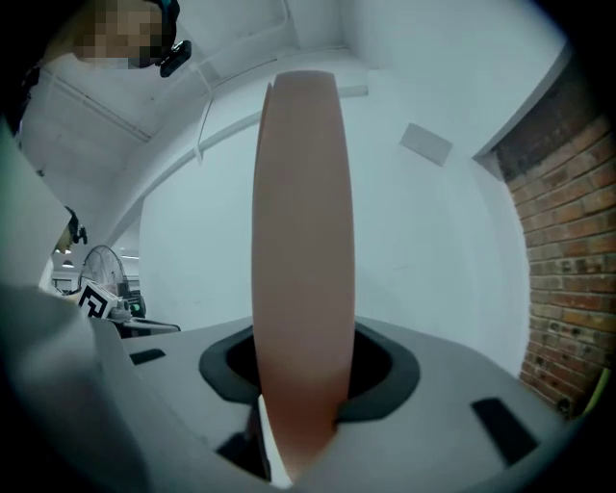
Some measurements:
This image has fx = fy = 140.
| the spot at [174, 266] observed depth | 75 cm. |
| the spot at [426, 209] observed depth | 50 cm. |
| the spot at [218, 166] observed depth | 76 cm. |
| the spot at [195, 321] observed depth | 67 cm. |
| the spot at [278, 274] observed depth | 6 cm. |
